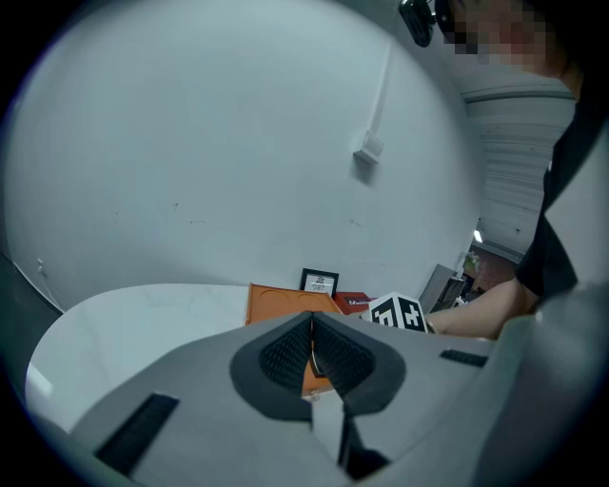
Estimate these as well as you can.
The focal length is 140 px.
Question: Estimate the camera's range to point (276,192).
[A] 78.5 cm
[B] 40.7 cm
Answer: B

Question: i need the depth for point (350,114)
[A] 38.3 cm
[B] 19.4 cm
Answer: A

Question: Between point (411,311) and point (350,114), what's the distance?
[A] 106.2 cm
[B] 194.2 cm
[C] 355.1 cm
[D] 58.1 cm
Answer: D

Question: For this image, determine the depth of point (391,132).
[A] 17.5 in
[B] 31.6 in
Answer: A

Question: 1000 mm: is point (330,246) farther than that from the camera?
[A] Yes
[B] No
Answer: B

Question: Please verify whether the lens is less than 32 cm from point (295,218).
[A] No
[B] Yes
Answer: A

